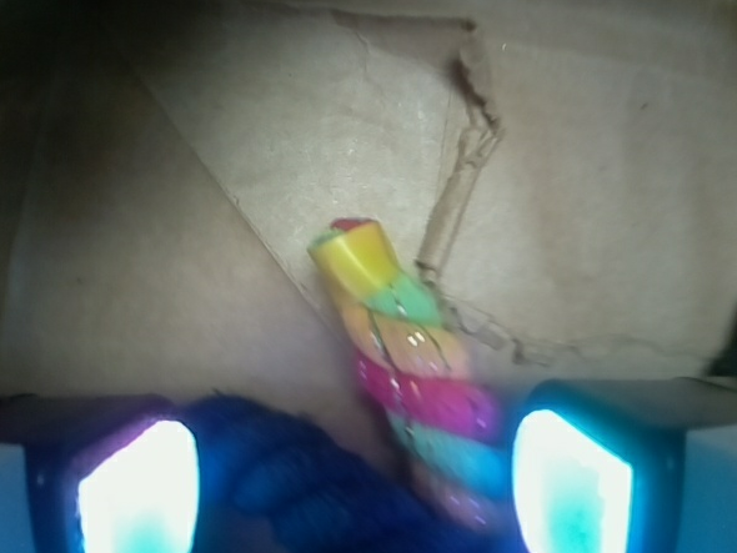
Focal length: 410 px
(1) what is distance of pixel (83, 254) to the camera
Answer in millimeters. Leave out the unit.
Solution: 96
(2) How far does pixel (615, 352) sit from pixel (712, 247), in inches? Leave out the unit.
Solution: 1.4
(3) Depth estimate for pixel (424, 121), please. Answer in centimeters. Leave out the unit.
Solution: 10.4
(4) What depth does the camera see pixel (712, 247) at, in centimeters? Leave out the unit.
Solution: 9.8
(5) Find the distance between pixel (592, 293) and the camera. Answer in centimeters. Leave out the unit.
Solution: 10.1
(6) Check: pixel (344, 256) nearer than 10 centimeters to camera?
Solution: yes
